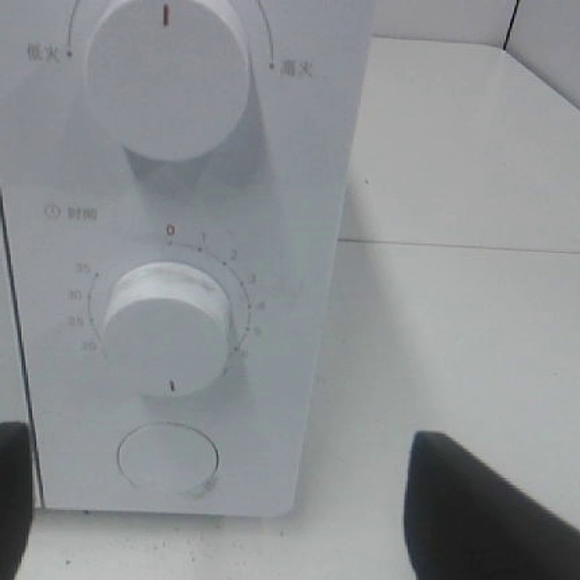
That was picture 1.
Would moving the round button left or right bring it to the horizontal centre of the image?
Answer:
Right
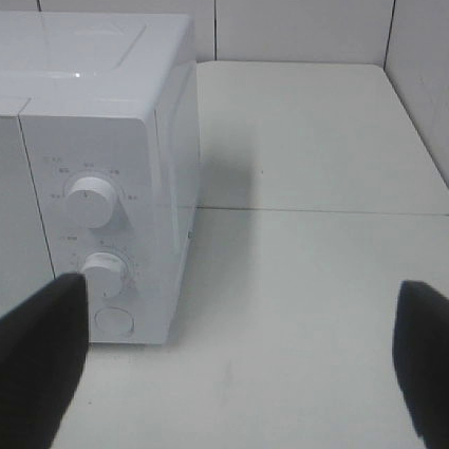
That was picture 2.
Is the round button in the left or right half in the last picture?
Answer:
Left
